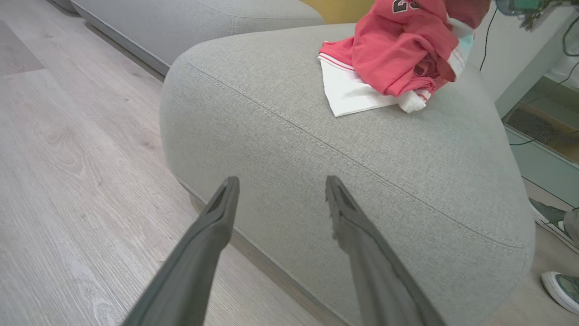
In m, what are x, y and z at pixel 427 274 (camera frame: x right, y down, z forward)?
(0.144, 0.122, 0.220)

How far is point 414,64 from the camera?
0.864 feet

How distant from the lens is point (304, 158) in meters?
0.249

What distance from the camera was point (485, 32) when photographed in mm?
980

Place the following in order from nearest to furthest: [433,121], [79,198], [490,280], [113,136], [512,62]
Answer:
[490,280], [433,121], [79,198], [113,136], [512,62]

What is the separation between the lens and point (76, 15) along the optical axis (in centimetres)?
112.6

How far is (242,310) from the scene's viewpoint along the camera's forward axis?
38.8cm

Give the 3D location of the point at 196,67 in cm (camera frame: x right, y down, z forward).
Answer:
(-13.0, -12.6, 31.6)

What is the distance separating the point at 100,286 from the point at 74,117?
1.680ft

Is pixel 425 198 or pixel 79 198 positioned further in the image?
pixel 79 198

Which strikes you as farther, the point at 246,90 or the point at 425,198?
the point at 246,90

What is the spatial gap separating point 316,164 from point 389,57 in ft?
0.512

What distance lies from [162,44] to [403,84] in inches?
30.41

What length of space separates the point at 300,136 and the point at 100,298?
1.399 ft

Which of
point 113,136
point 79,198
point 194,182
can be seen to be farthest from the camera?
point 113,136

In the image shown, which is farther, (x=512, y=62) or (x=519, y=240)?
(x=512, y=62)

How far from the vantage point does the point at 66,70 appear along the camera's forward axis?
0.765 metres

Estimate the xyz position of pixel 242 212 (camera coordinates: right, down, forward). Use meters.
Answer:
(-0.069, 0.087, 0.338)

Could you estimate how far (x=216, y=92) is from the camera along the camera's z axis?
0.294m

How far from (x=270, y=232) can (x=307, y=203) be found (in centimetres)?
9.2

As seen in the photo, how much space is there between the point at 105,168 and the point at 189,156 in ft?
1.080

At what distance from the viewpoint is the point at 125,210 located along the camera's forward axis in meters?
0.467

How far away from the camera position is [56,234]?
396 mm
